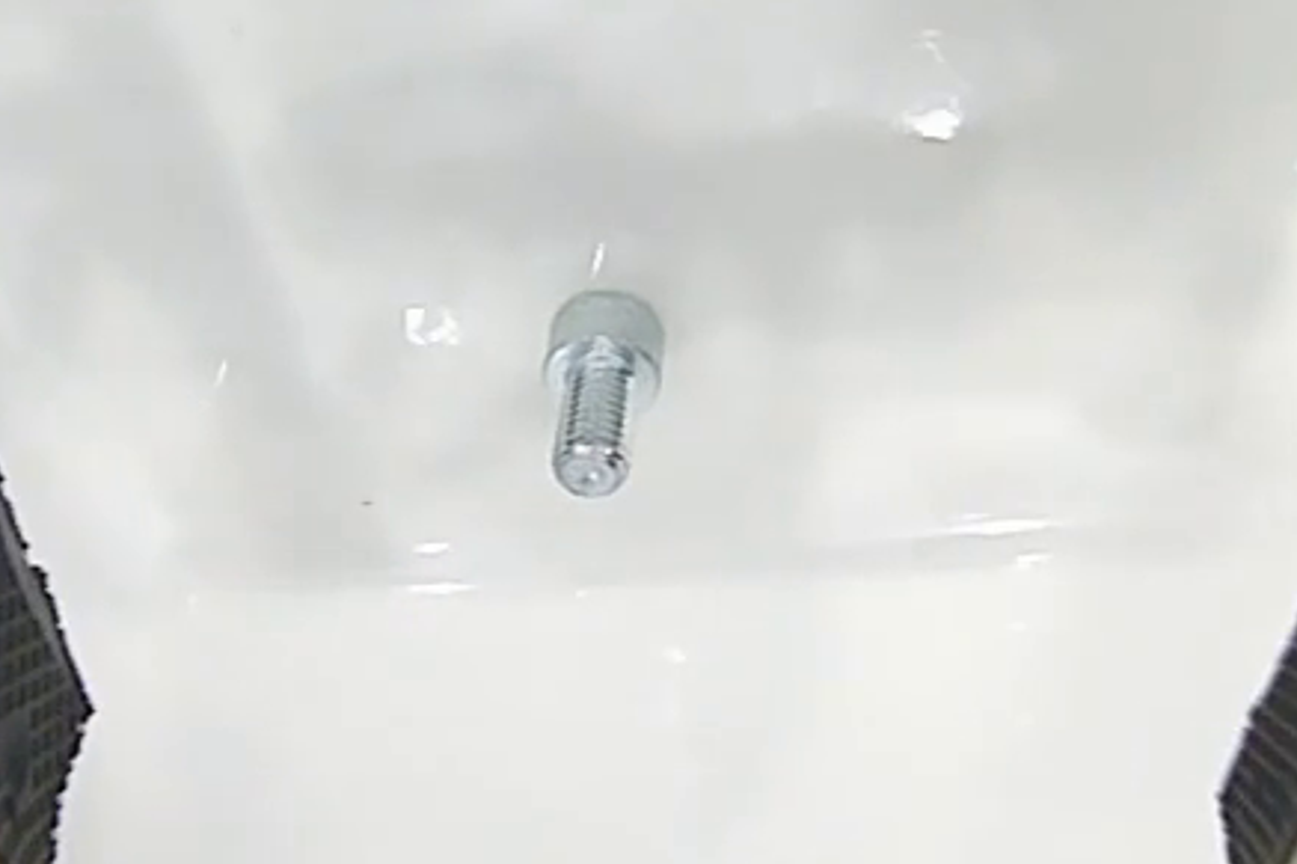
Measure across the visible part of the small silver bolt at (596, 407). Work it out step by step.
Physical size ≈ 2.3 cm
Opposite edges: (584, 498), (613, 290)
Apparent size = √((613 − 584)² + (498 − 290)²) = 210 px
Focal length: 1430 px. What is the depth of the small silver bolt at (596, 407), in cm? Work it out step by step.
Distance from the camera = focal length × physical size ÷ apparent size = 1430 × 2.3 ÷ 210 = 15.7 cm
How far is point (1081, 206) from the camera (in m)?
0.142
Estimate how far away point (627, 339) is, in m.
0.156
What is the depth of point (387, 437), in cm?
17.0
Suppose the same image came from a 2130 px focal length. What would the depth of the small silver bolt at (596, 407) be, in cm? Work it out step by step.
Distance from the camera = focal length × physical size ÷ apparent size = 2130 × 2.3 ÷ 210 = 23.3 cm
